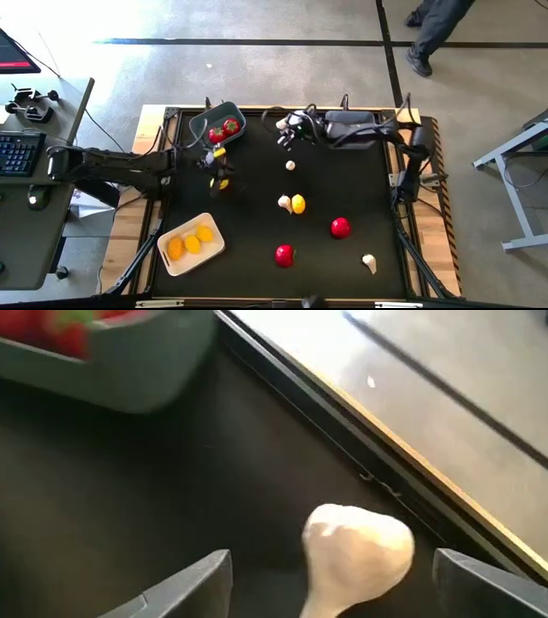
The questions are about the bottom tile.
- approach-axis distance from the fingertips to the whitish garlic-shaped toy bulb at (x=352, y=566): 4.5 cm.
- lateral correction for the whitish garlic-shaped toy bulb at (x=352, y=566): Right.
